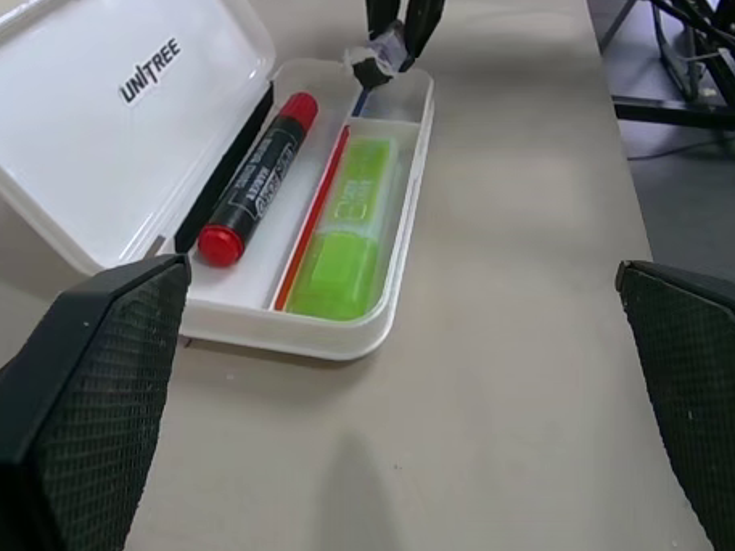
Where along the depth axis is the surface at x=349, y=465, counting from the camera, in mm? 191 mm
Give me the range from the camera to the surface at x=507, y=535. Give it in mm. 177 mm
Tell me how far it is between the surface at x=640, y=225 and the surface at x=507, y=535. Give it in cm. 15.1 cm
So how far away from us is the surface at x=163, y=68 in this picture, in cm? 26.5 cm
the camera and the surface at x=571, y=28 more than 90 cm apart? No
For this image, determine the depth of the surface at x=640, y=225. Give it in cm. 26.8 cm
